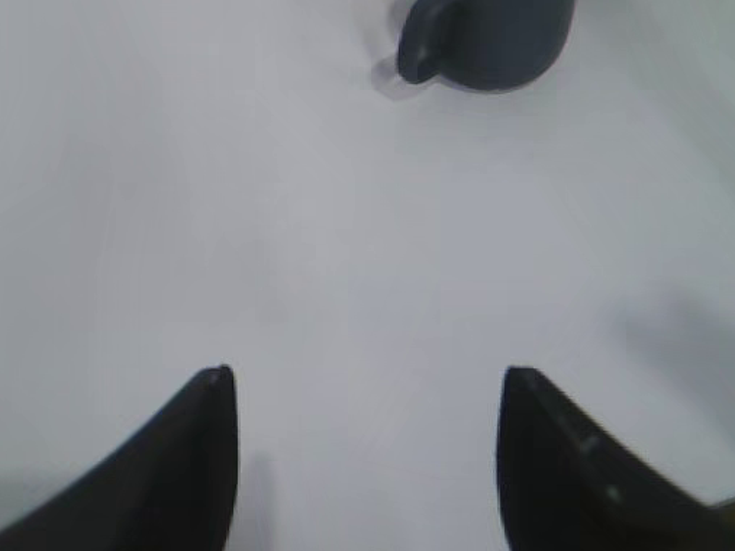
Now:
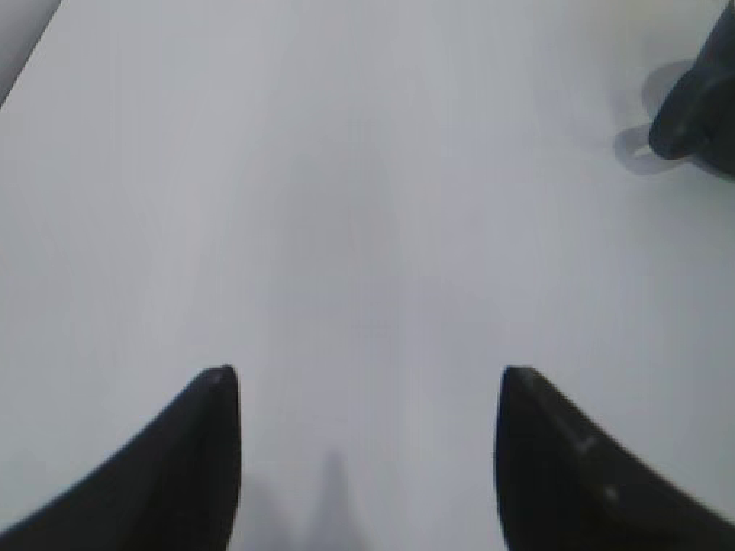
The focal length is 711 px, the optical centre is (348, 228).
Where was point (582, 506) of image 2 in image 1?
on the gripper
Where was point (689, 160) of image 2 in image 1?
[436, 80]
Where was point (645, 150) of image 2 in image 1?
[397, 78]
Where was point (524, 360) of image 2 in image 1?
[326, 294]
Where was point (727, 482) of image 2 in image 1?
[507, 353]
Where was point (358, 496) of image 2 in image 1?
hidden
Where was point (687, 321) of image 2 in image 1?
[456, 224]
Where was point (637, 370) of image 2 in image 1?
[422, 278]
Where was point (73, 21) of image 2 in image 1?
out of view
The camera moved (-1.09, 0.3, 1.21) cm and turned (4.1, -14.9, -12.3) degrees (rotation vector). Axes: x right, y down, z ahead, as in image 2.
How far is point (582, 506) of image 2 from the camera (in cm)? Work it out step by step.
Same point in image 1: it moves with the camera, so can't triangulate
Depth ~ 8.0 cm
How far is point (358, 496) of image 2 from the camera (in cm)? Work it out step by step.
Same point in image 1: hidden, so can't triangulate
Depth ~ 28.4 cm
